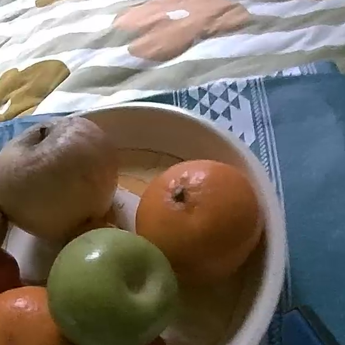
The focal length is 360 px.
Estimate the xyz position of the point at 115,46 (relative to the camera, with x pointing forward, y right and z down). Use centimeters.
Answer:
(68.7, -10.9, -25.5)

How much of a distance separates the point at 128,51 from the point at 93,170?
54.4 centimetres

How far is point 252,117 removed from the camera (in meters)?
0.247

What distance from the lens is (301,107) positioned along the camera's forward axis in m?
0.240

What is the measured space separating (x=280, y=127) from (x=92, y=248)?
0.519ft

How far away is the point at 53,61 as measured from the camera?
69.6 cm

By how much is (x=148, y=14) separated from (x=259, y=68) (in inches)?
12.07

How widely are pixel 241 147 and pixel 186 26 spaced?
558 mm

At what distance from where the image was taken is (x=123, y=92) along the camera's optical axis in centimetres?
61.4

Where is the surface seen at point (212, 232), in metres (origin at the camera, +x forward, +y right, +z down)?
(0.148, 0.017, 0.025)

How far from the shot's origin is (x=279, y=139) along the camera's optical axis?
0.230 metres

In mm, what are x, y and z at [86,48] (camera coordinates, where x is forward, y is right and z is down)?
(701, -173, -261)

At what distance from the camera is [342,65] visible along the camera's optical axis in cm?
52.2

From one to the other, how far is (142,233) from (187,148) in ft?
0.252

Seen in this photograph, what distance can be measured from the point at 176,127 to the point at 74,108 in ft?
1.376

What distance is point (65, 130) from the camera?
0.182m

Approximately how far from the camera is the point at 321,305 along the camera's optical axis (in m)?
0.161

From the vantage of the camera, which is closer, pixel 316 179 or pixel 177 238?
pixel 177 238

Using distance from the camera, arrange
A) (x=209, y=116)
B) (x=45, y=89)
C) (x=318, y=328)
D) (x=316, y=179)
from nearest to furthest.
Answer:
(x=318, y=328)
(x=316, y=179)
(x=209, y=116)
(x=45, y=89)

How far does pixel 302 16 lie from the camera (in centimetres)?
62.9

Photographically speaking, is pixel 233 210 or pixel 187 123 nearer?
pixel 233 210

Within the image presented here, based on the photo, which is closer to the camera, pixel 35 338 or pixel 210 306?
pixel 35 338

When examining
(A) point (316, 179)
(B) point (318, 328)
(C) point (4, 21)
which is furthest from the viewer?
(C) point (4, 21)
